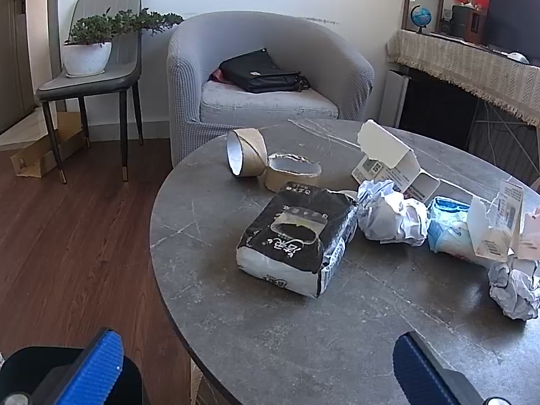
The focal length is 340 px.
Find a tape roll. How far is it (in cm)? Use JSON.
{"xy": [247, 150], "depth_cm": 27.4}
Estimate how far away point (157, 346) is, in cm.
73.6
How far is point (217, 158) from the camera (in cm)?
33.4
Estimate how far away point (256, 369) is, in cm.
15.4
